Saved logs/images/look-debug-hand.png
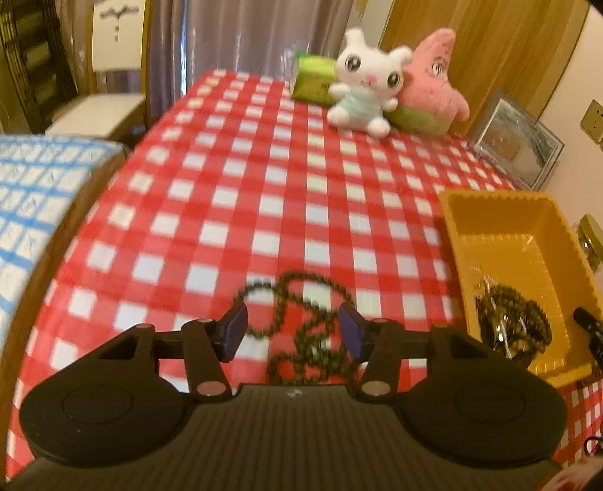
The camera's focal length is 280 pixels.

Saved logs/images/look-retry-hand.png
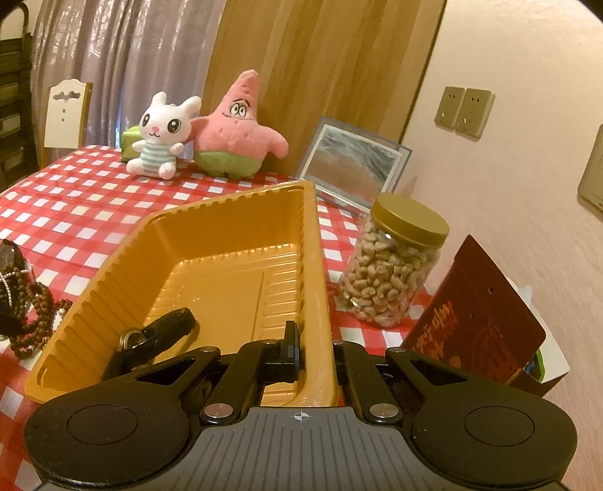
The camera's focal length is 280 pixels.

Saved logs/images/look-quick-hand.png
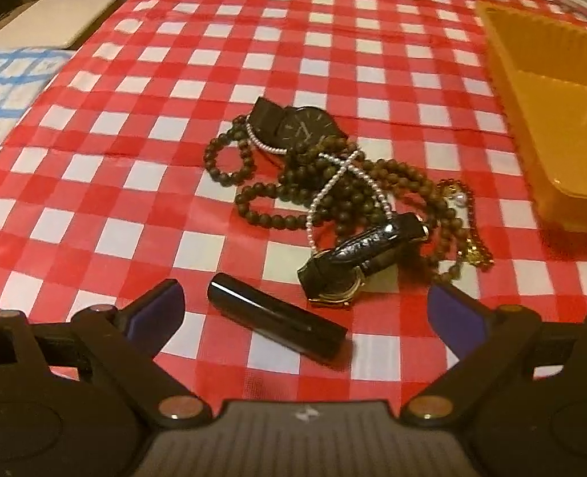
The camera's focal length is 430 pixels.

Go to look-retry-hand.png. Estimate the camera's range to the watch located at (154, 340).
16.9 cm.
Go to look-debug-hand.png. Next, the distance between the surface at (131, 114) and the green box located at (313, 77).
95.0 cm.
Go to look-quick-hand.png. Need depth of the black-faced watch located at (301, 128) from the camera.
27.9 cm.
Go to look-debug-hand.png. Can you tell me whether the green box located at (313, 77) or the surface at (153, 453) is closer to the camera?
The surface at (153, 453).
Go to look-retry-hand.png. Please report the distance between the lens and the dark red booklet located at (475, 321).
14.5 cm.
